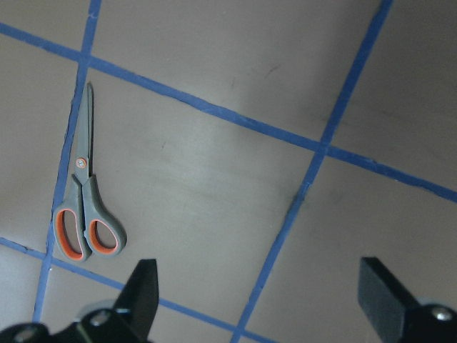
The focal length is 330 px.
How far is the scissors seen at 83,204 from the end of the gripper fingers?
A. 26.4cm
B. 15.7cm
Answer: A
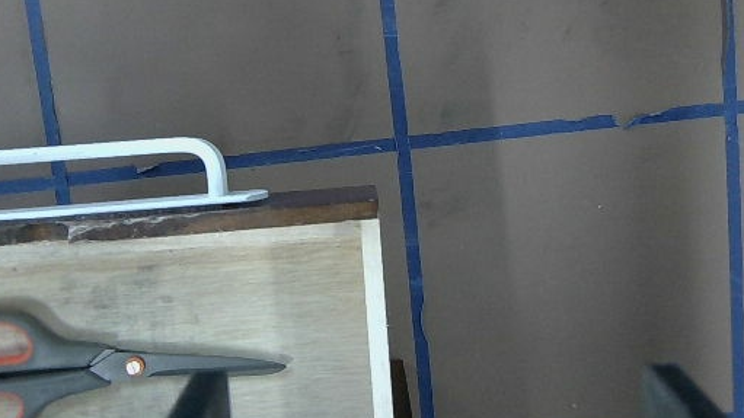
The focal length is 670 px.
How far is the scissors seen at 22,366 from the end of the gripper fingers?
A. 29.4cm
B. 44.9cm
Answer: A
